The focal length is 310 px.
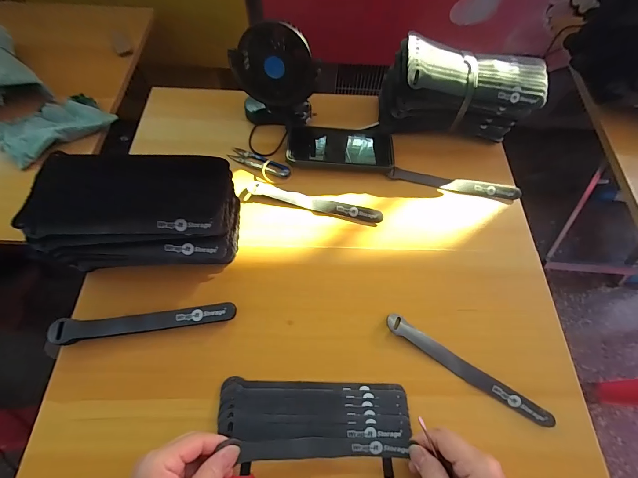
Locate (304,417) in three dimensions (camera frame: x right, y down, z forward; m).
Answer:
(-0.016, 0.194, 0.334)

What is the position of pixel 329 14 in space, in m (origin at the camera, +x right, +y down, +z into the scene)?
(0.027, -0.568, 0.779)

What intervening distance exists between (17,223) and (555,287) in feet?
4.11

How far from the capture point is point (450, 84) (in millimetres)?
435

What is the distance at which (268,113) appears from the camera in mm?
501

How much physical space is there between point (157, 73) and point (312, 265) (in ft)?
3.17

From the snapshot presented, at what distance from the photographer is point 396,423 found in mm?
327

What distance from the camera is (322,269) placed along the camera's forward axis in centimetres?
39.6

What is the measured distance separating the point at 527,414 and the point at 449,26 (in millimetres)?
860

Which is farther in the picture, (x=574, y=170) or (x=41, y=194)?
(x=574, y=170)

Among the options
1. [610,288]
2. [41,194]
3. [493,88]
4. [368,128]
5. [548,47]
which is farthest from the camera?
[610,288]

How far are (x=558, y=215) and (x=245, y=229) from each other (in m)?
1.11

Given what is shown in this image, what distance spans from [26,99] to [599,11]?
1056 mm

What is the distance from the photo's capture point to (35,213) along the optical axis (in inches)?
12.47

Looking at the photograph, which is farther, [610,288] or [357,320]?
[610,288]

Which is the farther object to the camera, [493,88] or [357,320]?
[493,88]

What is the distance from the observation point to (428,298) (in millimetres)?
397

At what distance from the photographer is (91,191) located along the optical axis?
0.38 metres

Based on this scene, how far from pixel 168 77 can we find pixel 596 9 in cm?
111.2

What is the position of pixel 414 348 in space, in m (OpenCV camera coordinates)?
(0.113, 0.130, 0.364)

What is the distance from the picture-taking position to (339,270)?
395mm

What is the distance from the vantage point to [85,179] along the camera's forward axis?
0.37 metres

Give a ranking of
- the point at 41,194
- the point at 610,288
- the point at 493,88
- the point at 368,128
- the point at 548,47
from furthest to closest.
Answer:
the point at 610,288 → the point at 548,47 → the point at 368,128 → the point at 493,88 → the point at 41,194
